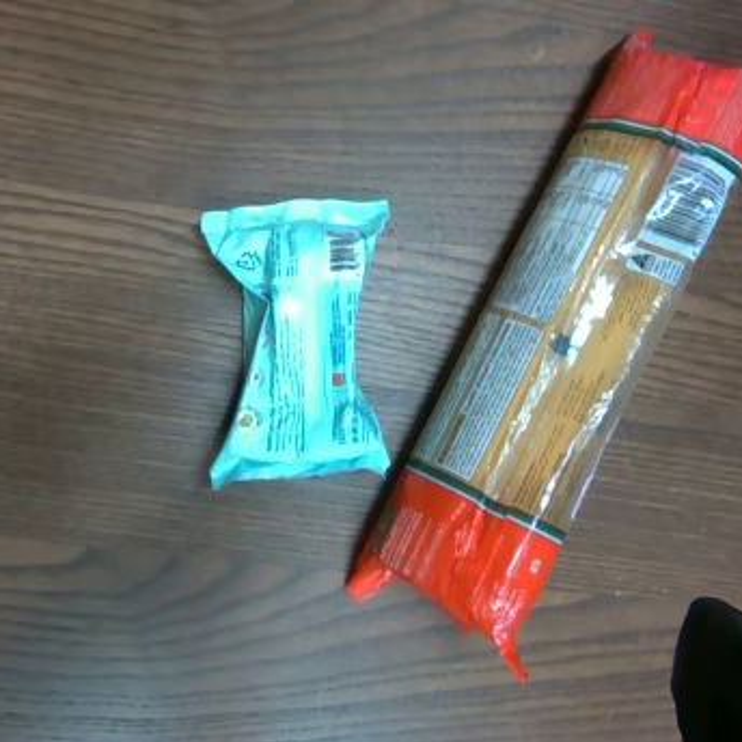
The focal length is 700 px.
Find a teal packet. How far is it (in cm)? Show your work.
Position in the image: (290, 246)
Edges: (294, 201), (304, 475)
Size in the image = √((304 - 294)² + (475 - 201)²) = 274 px
True size ≈ 12.3 cm
Distance = focal length · true size / size in the image = 700 · 12.3 / 274 = 31.4 cm
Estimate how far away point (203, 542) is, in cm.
33.3
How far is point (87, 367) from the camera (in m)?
0.325
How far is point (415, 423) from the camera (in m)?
0.344
